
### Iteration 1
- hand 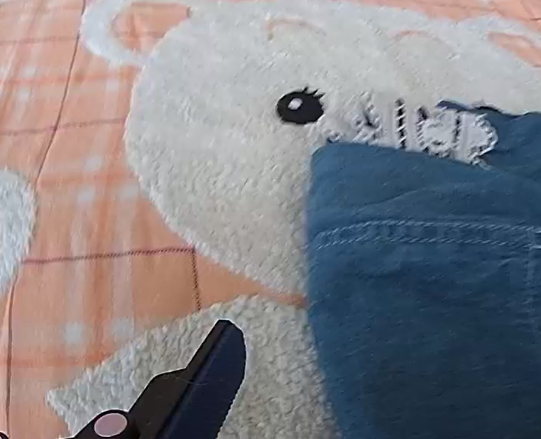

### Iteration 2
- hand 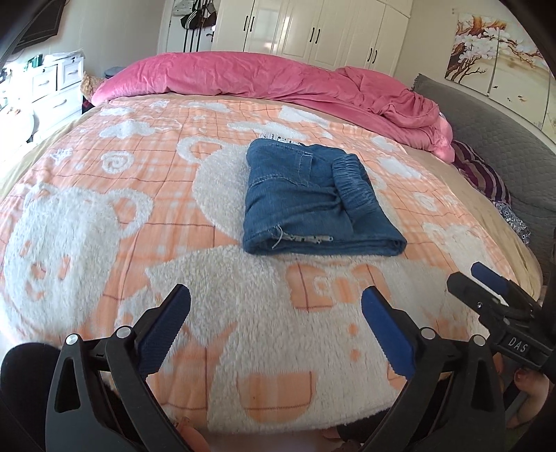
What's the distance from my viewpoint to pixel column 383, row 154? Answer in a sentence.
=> The picture puts pixel column 383, row 154 at a depth of 50.2 cm.
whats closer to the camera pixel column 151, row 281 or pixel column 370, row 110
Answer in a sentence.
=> Out of pixel column 151, row 281 and pixel column 370, row 110, closest to the camera is pixel column 151, row 281.
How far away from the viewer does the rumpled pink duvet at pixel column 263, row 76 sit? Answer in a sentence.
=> The estimated depth of the rumpled pink duvet at pixel column 263, row 76 from the camera is 68.5 cm.
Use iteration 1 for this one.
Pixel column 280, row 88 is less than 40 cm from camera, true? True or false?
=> true
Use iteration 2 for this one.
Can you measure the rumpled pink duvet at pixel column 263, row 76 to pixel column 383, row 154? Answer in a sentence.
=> The distance separating the rumpled pink duvet at pixel column 263, row 76 and pixel column 383, row 154 is roughly 55.4 cm.
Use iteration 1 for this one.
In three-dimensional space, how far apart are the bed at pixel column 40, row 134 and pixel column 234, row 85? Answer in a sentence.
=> The real-world distance between the bed at pixel column 40, row 134 and pixel column 234, row 85 is approximately 11.0 cm.
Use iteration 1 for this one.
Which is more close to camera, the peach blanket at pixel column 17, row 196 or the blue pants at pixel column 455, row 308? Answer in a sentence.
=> Looking at the peach blanket at pixel column 17, row 196 and the blue pants at pixel column 455, row 308, what sits nearer the lens is the blue pants.
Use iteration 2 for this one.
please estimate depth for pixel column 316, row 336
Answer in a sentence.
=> The depth at pixel column 316, row 336 is 14.9 cm.
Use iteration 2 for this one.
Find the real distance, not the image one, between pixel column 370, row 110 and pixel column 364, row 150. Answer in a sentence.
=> The actual distance between pixel column 370, row 110 and pixel column 364, row 150 is close to 42.6 cm.
